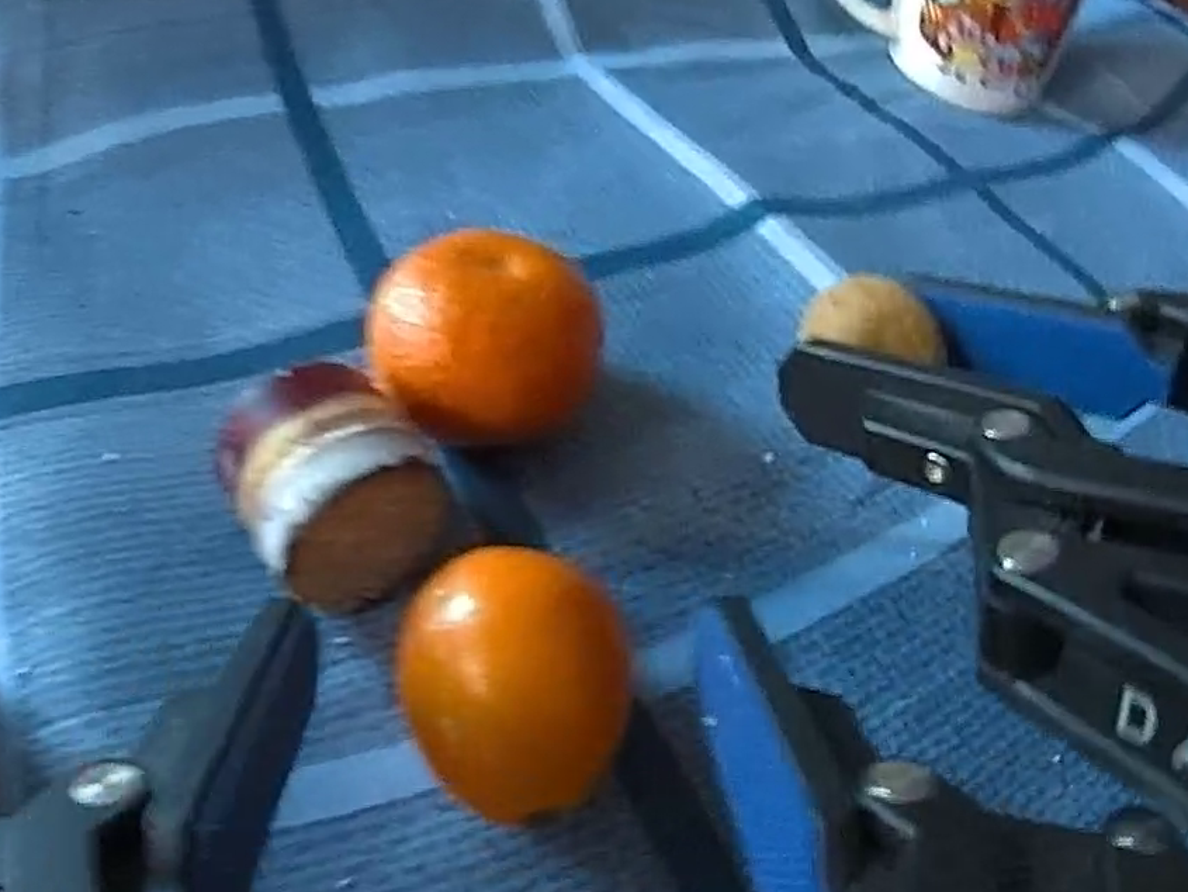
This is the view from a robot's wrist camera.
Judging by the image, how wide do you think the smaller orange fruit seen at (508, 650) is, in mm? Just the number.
32
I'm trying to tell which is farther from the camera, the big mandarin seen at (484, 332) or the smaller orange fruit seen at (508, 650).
big mandarin
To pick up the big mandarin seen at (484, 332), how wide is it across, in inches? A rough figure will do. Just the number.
2
